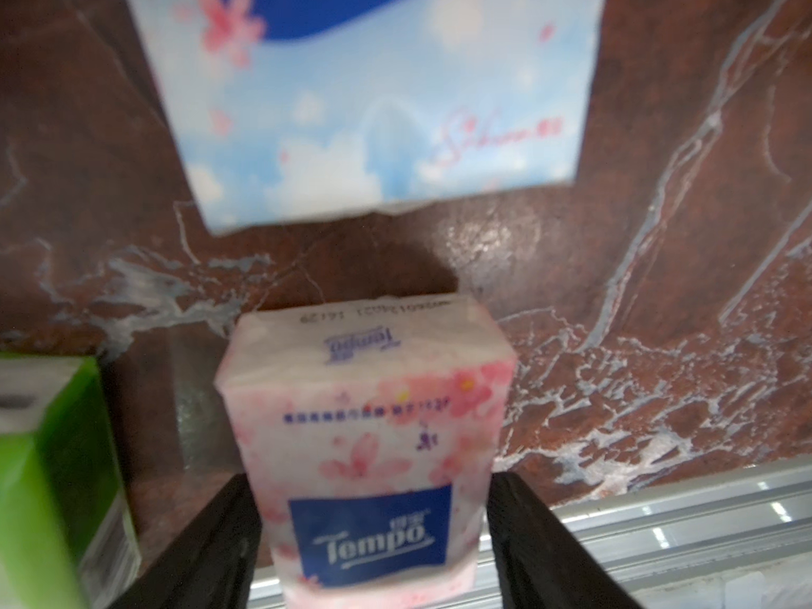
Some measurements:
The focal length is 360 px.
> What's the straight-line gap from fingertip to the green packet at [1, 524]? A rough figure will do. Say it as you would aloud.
seven centimetres
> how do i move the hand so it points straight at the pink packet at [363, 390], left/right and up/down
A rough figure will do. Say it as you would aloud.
left: zero centimetres; up: five centimetres
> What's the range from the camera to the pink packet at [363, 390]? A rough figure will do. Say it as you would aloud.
six centimetres
